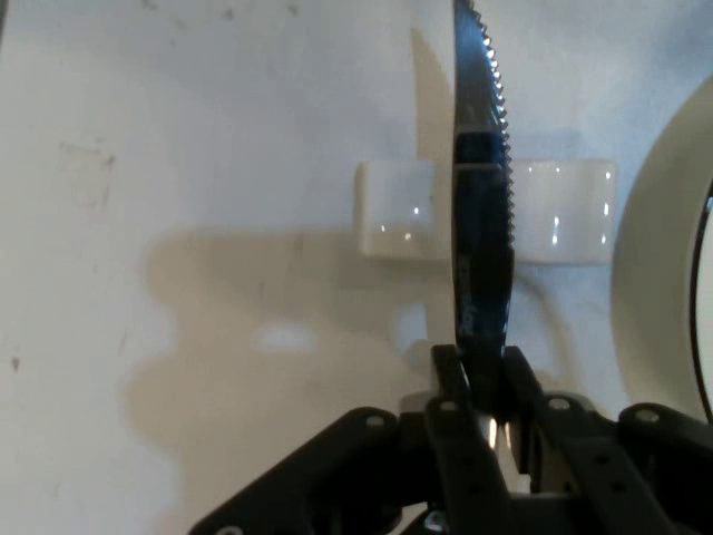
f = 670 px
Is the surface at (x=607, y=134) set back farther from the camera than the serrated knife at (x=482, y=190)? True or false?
true

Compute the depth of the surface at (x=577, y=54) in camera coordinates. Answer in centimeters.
About 21.2 cm.

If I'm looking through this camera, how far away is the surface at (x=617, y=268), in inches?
Depth: 8.5 in.

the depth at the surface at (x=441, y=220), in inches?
It's about 8.1 in away.

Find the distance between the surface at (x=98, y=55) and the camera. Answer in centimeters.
Somewhere near 22.5 cm.

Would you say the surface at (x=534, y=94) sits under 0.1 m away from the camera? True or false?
false

